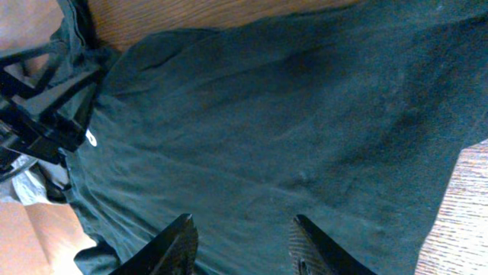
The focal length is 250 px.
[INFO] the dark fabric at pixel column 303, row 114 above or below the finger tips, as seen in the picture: Above.
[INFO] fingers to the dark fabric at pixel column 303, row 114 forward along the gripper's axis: 76 millimetres.
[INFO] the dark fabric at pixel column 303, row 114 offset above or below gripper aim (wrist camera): 19 millimetres up.
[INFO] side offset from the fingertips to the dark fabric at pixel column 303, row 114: 39 millimetres to the right.
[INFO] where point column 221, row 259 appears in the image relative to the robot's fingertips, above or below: Below.
